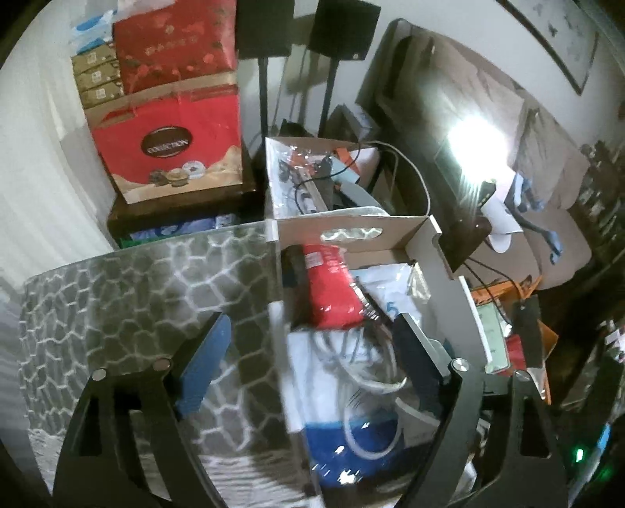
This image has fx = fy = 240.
Pixel (243,418) sits 16.9 cm from the camera.
Pixel (199,163) sits 48.8 cm from the camera.
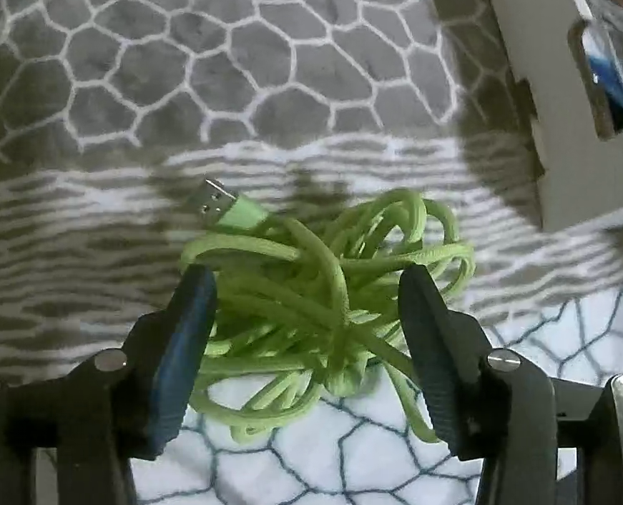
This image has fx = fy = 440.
Pixel (183,338) sits 9.2 cm from the camera.
Pixel (508,179) sits 19.3 cm from the camera.
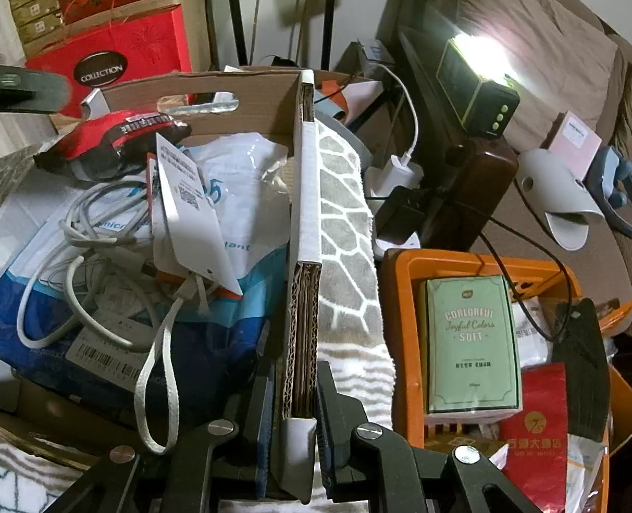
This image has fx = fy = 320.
Pixel (173,360) sits 11.3 cm from the camera.
Pixel (331,325) sits 17.3 cm from the camera.
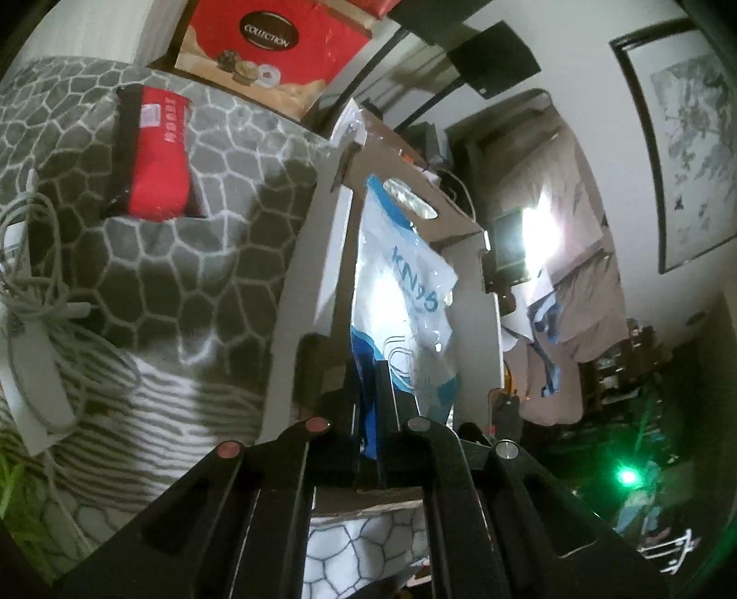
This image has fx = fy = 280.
Pixel (497,385) sits 22.0 cm from the camera.
Pixel (454,59) sits 56.9 cm from the camera.
